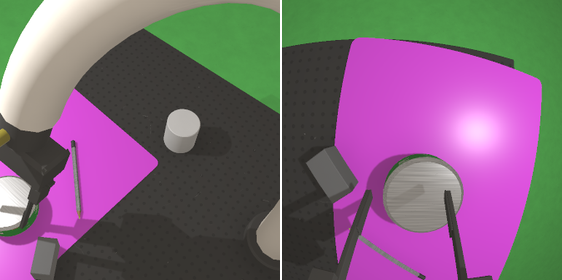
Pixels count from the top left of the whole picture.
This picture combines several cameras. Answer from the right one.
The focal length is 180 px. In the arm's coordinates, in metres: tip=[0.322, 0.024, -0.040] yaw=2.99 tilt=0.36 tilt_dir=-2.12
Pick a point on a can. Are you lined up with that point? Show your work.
Can: at (421, 192)
Where the gripper would land: (406, 186)
Gap right in the picture ≈ 0.015 m
Gap up in the picture ≈ -0.008 m
Picture right, in the arm's axes = (cos(yaw), sin(yaw)) = (cos(2.99), sin(2.99)) = (-0.989, 0.151)
Picture up, in the arm's axes = (-sin(yaw), cos(yaw)) = (-0.151, -0.989)
Move = gap right * picture right + gap up * picture up = 0.015 * (-0.989, 0.151) + (-0.008) * (-0.151, -0.989) = (-0.014, 0.010) m
New position = tip + move = (0.322, 0.024) + (-0.014, 0.010) = (0.308, 0.034) m
Distance to move = sqrt((-0.014)^2 + 0.010^2) = 0.017 m
Lined up (within 0.02 m)? 0.017 < 0.02, so yes
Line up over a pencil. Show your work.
Pencil: at (390, 257)
Where the gripper would land: (406, 186)
Gap right in the picture ≈ -0.023 m
Gap up in the picture ≈ -0.113 m
Picture right, in the arm's axes = (cos(yaw), sin(yaw)) = (cos(2.99), sin(2.99)) = (-0.989, 0.151)
Picture up, in the arm's axes = (-sin(yaw), cos(yaw)) = (-0.151, -0.989)
Move = gap right * picture right + gap up * picture up = -0.023 * (-0.989, 0.151) + (-0.113) * (-0.151, -0.989) = (0.040, 0.108) m
New position = tip + move = (0.322, 0.024) + (0.040, 0.108) = (0.362, 0.132) m
Distance to move = sqrt(0.040^2 + 0.108^2) = 0.115 m
Lined up before moving (within 0.02 m)? 0.115 >= 0.02, so no
